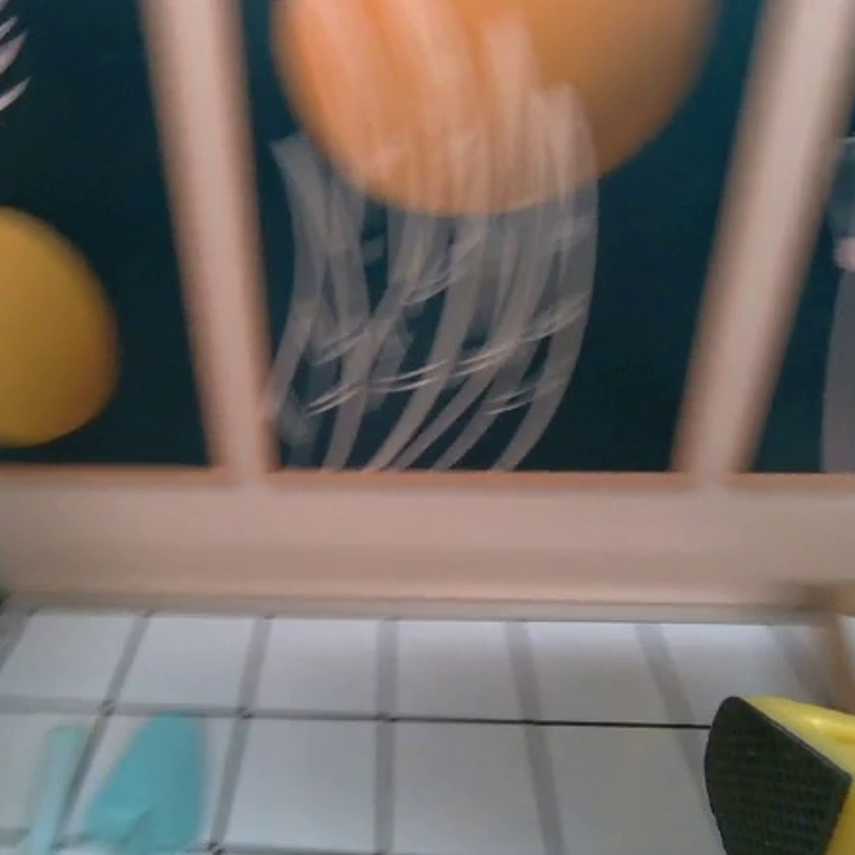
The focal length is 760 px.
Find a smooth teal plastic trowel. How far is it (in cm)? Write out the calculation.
Location: (147, 813)
Edges: (100, 791), (192, 844)
Span in pixels = sqrt((192 - 100)^2 + (844 - 791)^2) = 106 px
True span ≈ 6.8 cm
Distance = focal length * true span / span in pixels = 760 * 6.8 / 106 = 48.8 cm
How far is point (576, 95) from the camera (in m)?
0.443
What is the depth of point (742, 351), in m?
0.514
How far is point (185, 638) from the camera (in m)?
0.603
